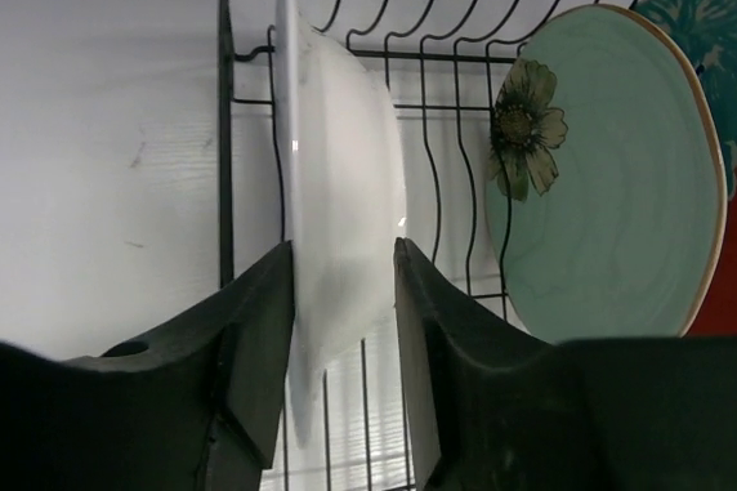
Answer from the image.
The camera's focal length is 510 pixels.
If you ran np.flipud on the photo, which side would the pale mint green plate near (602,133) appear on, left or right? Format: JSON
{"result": "right"}
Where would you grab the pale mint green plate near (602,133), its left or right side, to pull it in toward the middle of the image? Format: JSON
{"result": "left"}
